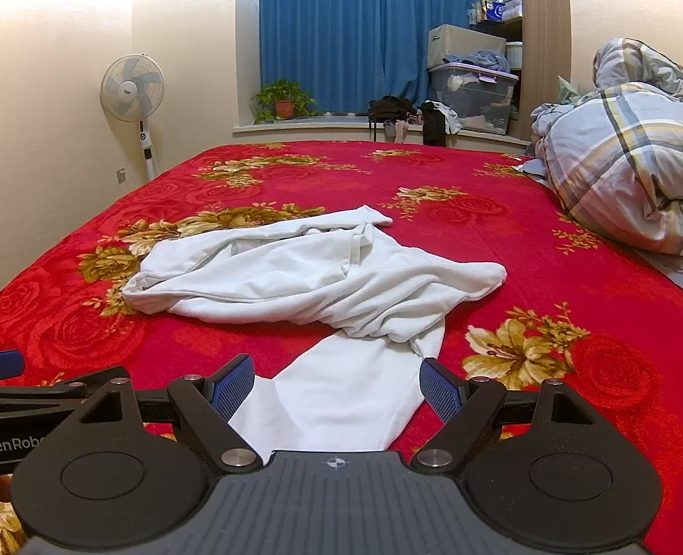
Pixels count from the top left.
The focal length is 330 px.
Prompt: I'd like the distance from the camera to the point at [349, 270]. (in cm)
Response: 45

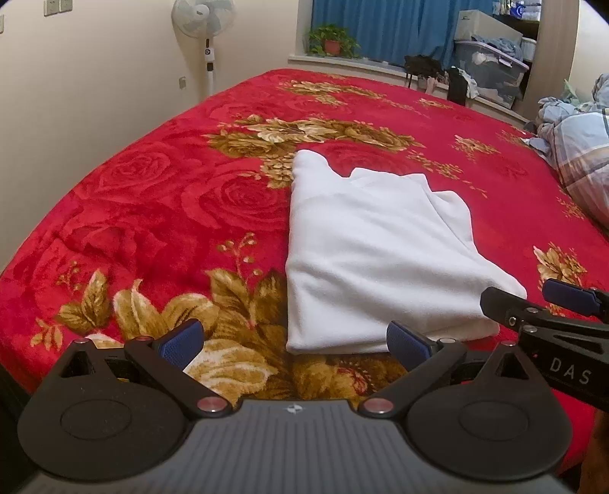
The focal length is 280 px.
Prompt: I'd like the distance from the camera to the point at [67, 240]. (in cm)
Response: 30

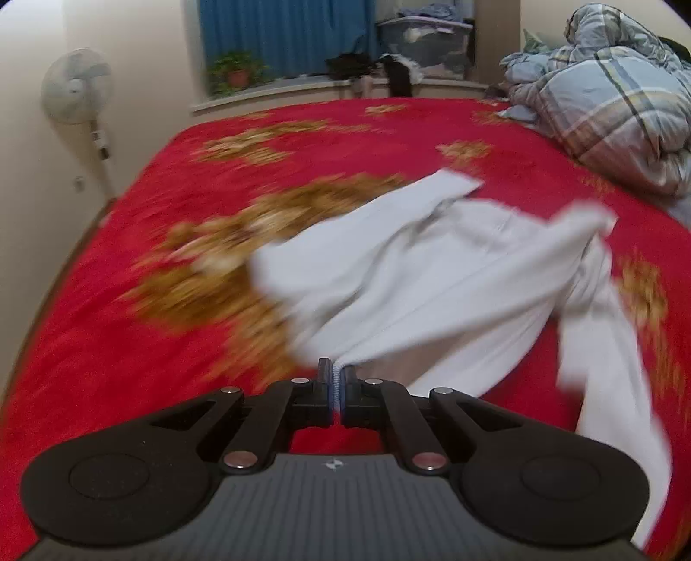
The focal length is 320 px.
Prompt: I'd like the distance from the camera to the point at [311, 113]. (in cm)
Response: 108

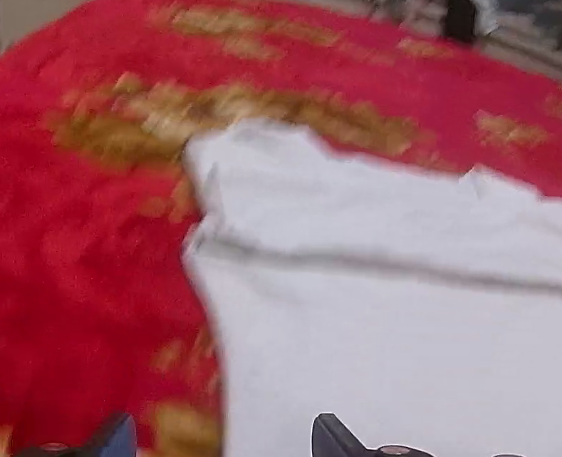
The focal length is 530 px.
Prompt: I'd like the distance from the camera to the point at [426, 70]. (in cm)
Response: 120

